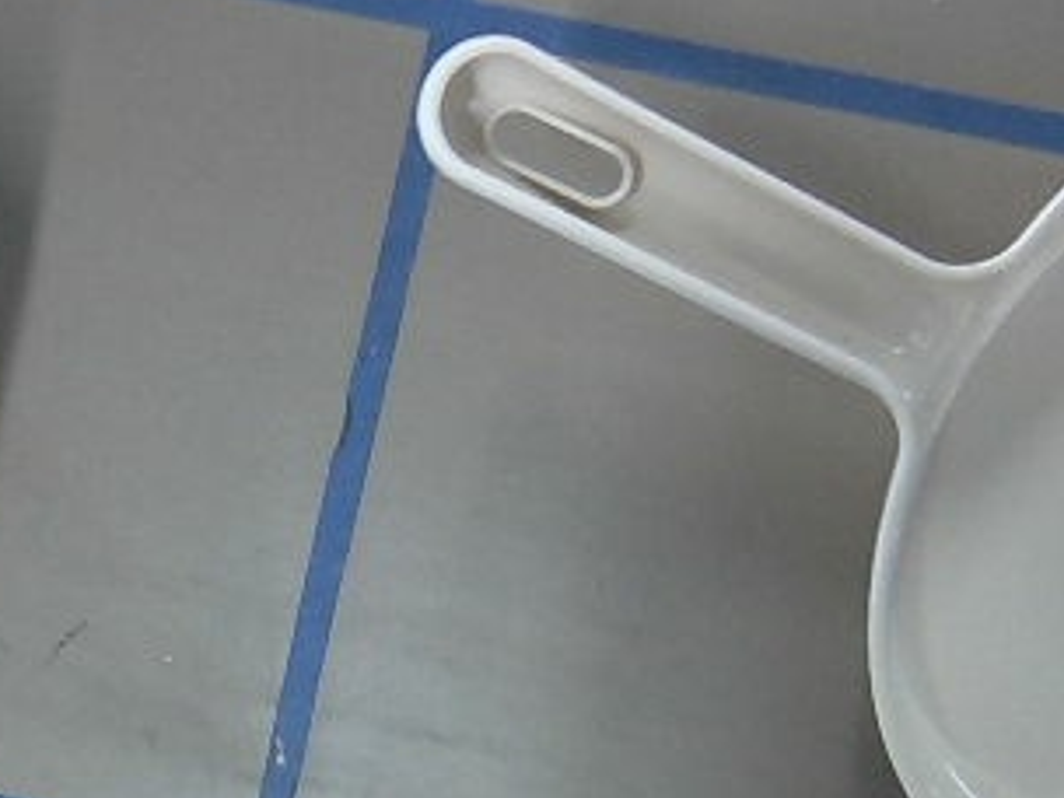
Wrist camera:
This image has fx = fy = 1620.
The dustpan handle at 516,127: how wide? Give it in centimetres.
3.4cm

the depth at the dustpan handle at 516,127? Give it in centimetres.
40.6cm

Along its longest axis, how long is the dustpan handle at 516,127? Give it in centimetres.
14.6cm

